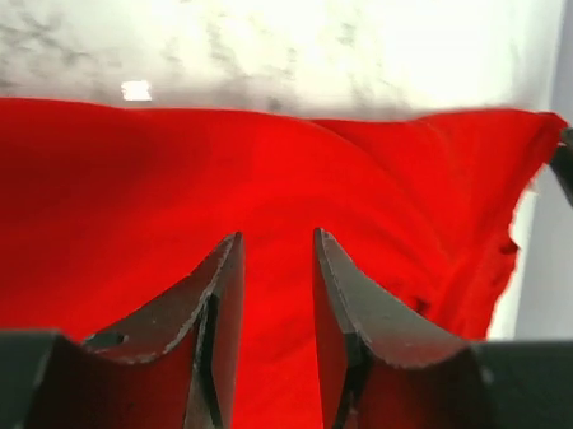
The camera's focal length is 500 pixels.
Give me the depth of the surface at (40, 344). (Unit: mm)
34 mm.
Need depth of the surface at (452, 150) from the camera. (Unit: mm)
338 mm.
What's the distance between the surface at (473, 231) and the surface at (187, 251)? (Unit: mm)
313 mm.
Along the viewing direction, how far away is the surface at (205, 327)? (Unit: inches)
3.4 in.
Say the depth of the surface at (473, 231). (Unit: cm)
42.1 cm.
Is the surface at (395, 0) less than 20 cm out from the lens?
No.
